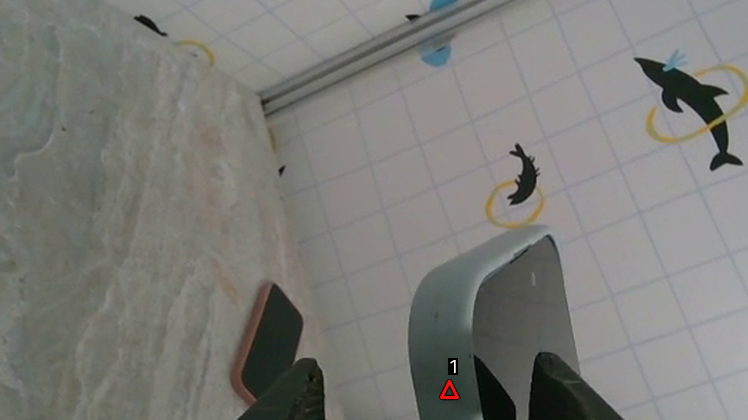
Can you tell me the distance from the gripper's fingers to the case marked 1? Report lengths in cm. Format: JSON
{"value_cm": 0.6}
